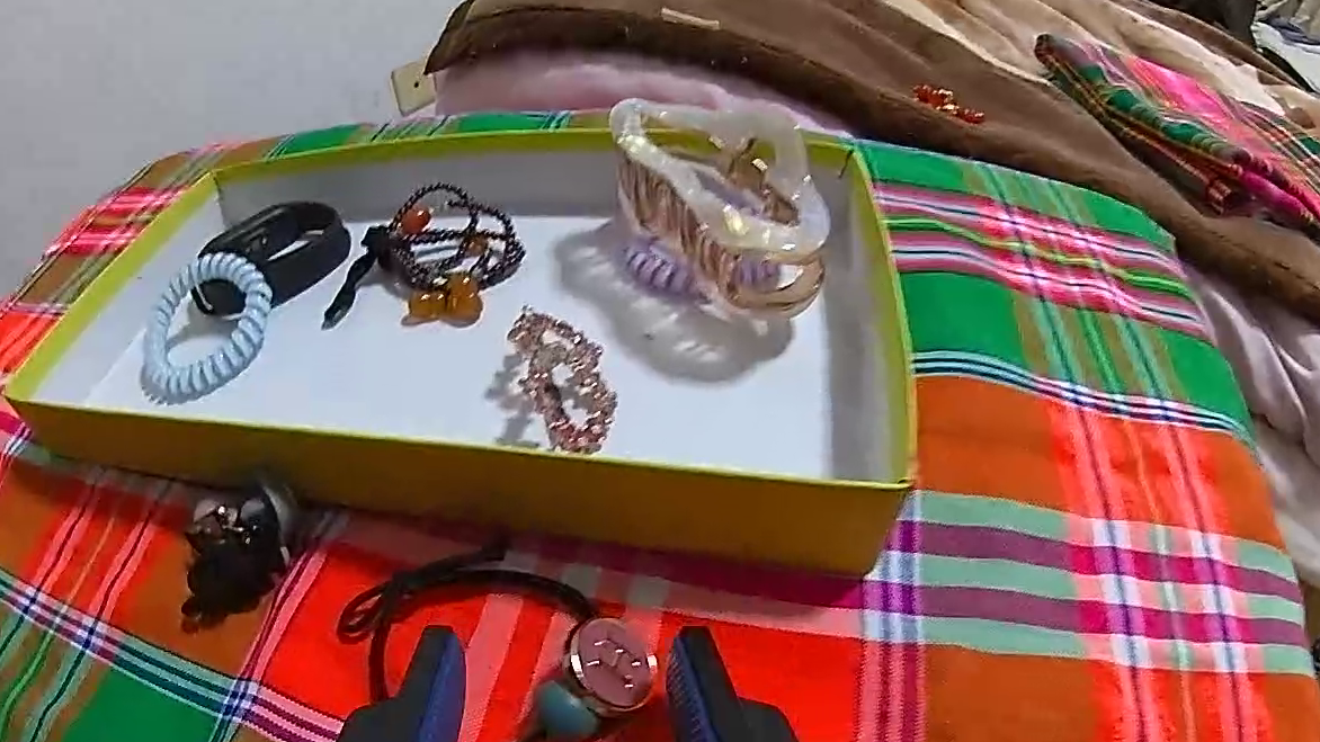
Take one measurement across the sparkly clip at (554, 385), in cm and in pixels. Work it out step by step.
Actual size: about 2.5 cm
Opposite edges: (527, 403), (601, 354)
Size in the image = sqrt((601 - 527)^2 + (403 - 354)^2) = 89 px
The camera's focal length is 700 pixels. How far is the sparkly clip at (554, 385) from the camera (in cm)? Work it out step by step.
Depth = focal length * actual size / size in the image = 700 * 2.5 / 89 = 19.7 cm
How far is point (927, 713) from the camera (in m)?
0.121
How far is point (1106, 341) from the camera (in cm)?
17.9
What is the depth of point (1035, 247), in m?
0.213
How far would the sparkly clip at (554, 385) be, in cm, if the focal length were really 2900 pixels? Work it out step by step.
Depth = focal length * actual size / size in the image = 2900 * 2.5 / 89 = 81.5 cm
